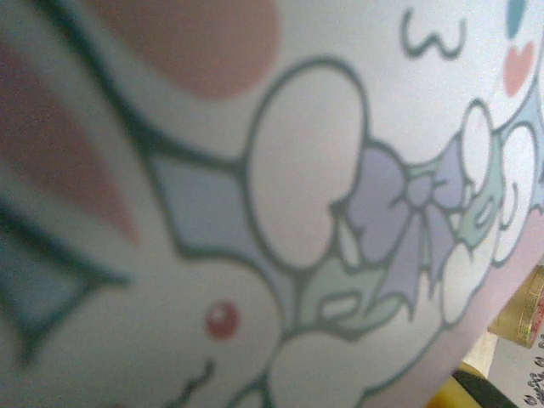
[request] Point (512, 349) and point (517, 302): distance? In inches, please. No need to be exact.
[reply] 8 inches
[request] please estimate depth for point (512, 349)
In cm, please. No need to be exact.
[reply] 49 centimetres
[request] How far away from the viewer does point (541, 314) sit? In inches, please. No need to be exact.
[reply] 15 inches
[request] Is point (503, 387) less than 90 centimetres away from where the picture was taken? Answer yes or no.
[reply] yes
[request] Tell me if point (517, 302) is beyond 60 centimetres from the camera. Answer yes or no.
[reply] no
